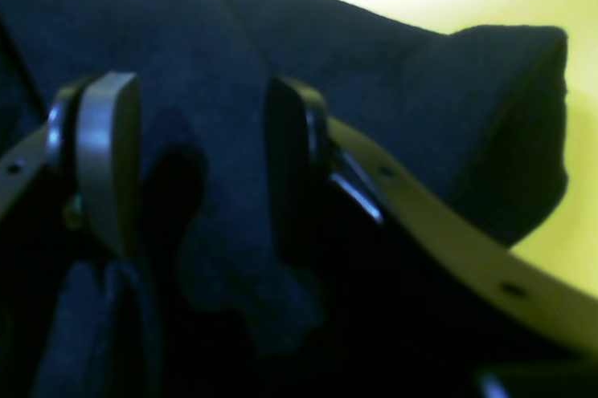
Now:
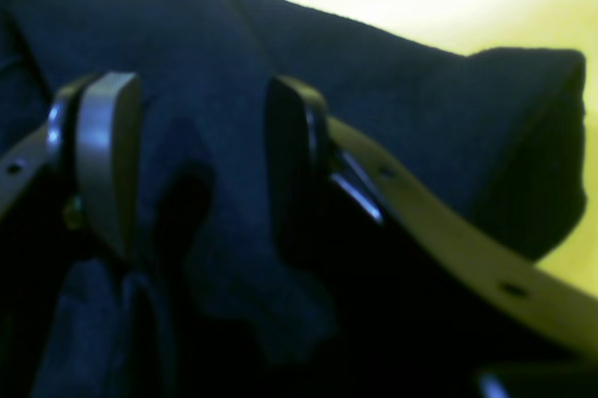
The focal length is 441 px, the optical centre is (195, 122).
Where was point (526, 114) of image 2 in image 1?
[506, 90]
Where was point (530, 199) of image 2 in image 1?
[511, 177]
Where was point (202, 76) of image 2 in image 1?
[176, 56]
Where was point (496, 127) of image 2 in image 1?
[476, 103]
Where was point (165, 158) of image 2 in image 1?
[139, 141]
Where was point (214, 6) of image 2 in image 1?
out of view
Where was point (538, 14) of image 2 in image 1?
out of view
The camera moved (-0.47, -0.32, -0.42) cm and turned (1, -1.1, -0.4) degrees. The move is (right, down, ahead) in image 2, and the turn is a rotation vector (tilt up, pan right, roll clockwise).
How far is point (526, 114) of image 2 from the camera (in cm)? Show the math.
Match in image 1: (506, 90)
Lens distortion: small
With the camera's turn undone = (506, 90) rotated by (-1, 1.1, 0.4) degrees = (519, 100)
Shift in y = 100 - 114 = -14 px
Pixels from centre = 100 - 122 = -22 px
Depth = (focal length · move down - pixels from centre · move ahead) / shift = (441 · (-0.32) - (-22) · (-0.42)) / (-14) = (-141.12 - 9.24) / (-14) = -150.36 / (-14) = 10.7 cm
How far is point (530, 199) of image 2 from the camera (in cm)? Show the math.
Match in image 1: (511, 177)
Lens distortion: small
With the camera's turn undone = (511, 177) rotated by (-1, 1.1, 0.4) degrees = (524, 188)
Shift in y = 188 - 199 = -11 px
Pixels from centre = 188 - 122 = 66 px
Depth = (focal length · move down - pixels from centre · move ahead) / shift = (441 · (-0.32) - 66 · (-0.42)) / (-11) = (-141.12 - (-27.72)) / (-11) = -113.4 / (-11) = 10.3 cm
